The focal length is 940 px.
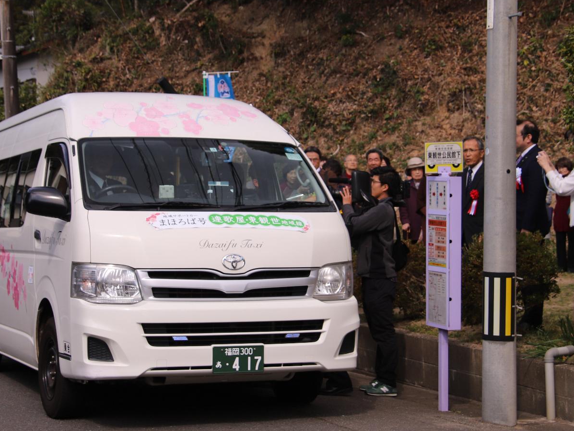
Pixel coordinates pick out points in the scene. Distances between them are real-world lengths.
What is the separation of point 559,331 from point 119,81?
74.3ft

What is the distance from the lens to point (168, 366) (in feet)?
21.3

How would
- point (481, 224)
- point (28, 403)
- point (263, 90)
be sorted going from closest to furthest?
point (28, 403) < point (481, 224) < point (263, 90)

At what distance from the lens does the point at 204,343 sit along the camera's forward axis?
655cm

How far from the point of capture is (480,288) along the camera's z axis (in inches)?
330

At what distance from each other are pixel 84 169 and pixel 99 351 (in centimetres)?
148

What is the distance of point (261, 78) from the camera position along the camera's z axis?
1011 inches

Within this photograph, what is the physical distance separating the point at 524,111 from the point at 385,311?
1168 centimetres

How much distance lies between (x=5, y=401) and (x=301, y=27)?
64.0 ft

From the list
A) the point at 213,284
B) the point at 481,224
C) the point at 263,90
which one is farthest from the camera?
the point at 263,90

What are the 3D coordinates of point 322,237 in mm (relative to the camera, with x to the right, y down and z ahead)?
(268, 166, 7020)

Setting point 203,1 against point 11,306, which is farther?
point 203,1

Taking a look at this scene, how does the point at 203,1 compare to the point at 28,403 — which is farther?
the point at 203,1

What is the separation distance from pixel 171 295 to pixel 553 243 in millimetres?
10969

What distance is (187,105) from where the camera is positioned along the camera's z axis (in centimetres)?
803

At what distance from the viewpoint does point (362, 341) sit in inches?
370

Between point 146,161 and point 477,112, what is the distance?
1365 cm

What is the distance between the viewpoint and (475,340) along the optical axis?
822 cm

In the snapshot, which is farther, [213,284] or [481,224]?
[481,224]

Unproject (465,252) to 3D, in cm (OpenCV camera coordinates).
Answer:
(163, 33, 861)

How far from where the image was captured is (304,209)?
24.0 feet

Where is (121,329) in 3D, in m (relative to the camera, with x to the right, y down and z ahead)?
(-1.13, 0.78, 6.40)

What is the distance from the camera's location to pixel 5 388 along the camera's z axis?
867 cm
